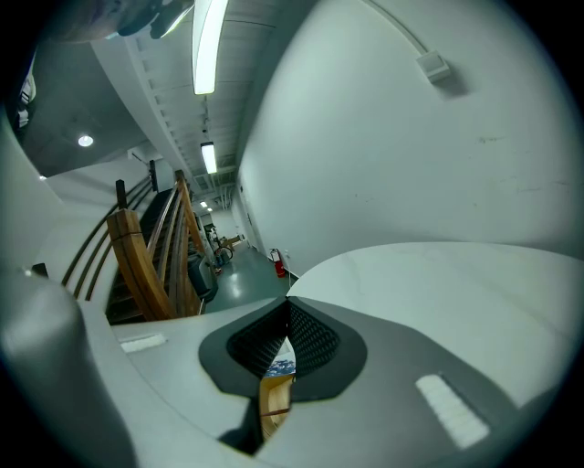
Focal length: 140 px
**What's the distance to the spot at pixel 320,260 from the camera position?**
roughly 1.13 m

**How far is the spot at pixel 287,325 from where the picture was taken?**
roughly 0.10 m

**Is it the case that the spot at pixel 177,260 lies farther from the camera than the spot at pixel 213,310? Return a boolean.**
false

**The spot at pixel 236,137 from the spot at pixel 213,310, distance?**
roughly 2.88 m

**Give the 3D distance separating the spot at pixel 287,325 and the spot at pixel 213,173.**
roughly 3.66 m

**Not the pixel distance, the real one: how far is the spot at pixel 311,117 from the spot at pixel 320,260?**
roughly 1.03 m

